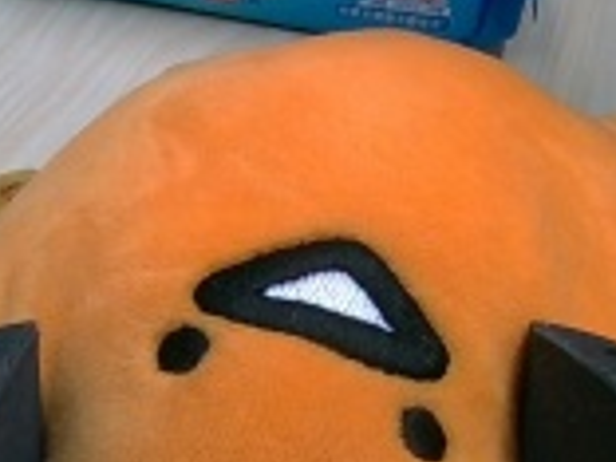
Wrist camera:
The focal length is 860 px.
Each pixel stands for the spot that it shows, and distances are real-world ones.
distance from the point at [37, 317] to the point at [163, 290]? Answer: 0.7 in.
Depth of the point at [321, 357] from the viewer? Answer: 3.3 in.
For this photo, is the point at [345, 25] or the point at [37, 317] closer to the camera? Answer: The point at [37, 317].
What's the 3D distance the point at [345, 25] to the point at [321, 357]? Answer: 9.7 in.
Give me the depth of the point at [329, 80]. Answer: 3.9 in.
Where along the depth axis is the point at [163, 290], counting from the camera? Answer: 3.5 in.
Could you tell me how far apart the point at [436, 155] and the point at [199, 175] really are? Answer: 1.0 in.
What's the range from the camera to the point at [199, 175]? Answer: 3.7 in.
